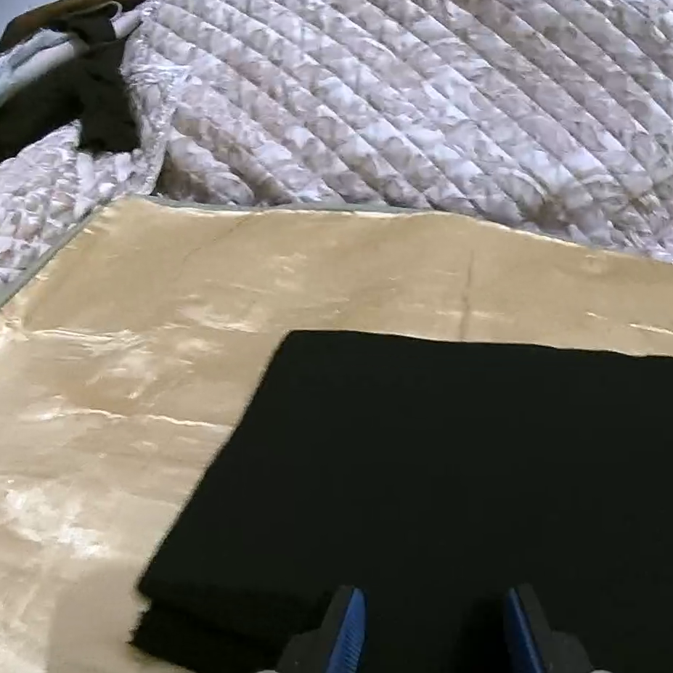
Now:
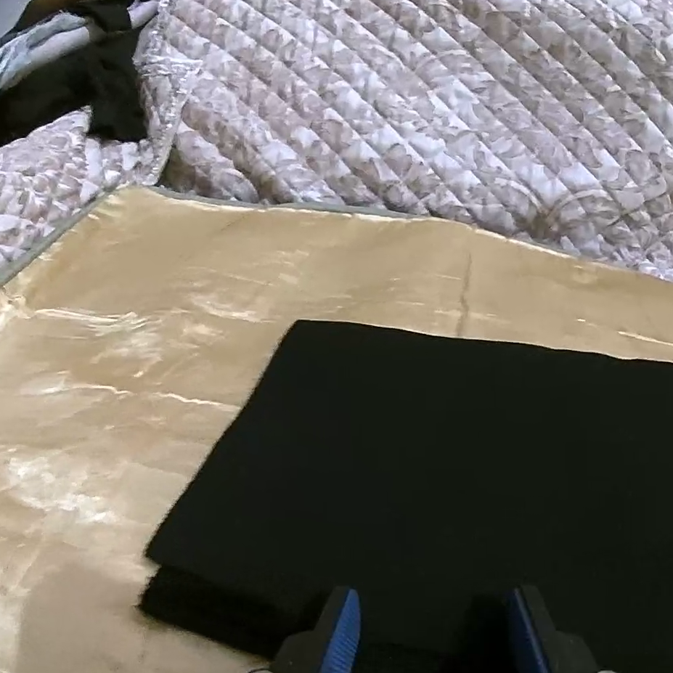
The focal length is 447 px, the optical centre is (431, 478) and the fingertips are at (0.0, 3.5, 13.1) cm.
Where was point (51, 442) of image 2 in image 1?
[47, 471]
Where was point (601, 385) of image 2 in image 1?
[610, 383]
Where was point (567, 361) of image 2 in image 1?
[575, 359]
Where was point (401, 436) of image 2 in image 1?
[398, 452]
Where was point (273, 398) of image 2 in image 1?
[268, 411]
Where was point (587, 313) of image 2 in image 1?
[598, 306]
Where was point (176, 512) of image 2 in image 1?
[169, 542]
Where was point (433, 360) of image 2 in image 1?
[433, 366]
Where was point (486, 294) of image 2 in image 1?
[489, 290]
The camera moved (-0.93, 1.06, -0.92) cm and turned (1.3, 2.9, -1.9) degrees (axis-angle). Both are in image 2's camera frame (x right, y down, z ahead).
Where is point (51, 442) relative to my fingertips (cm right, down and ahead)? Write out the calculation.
Same point in image 1: (47, 471)
Lens distortion: too large to triangulate
Estimated depth ~ 14.9 cm
Right of the camera ~ -17.4 cm
Down from the camera ~ -1.7 cm
Offset = (right, down, depth) - fingertips = (-17.4, -1.7, 14.9) - (0.0, 3.5, 13.1) = (-17.4, -5.2, 1.8) cm
If I closed now, would that point be between the fingertips? no
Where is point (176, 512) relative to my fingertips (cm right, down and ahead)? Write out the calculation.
Same point in image 1: (169, 542)
Lens distortion: too large to triangulate
Estimated depth ~ 14.0 cm
Right of the camera ~ -9.0 cm
Down from the camera ~ 1.2 cm
Offset = (right, down, depth) - fingertips = (-9.0, 1.2, 14.0) - (0.0, 3.5, 13.1) = (-9.0, -2.3, 0.9) cm
If I closed now, would that point be between the fingertips? no
